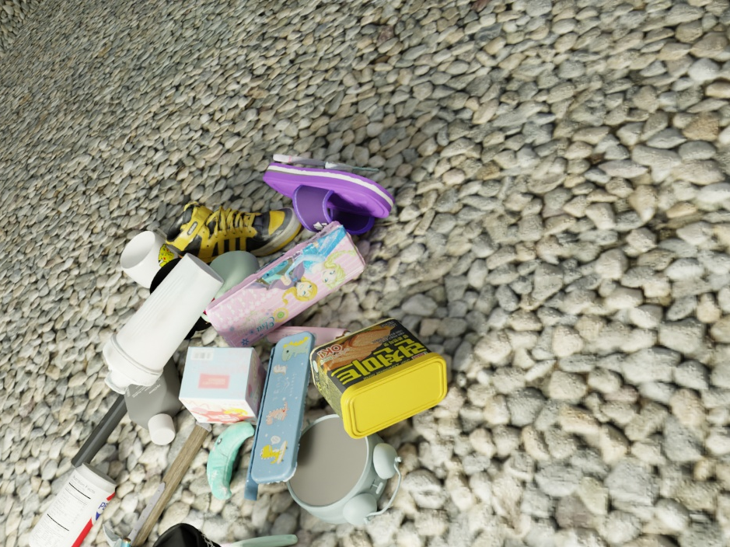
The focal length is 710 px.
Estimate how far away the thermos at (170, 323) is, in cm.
107.0
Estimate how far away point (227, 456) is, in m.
0.931
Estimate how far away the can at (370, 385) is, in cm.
84.2
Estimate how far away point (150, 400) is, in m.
1.091
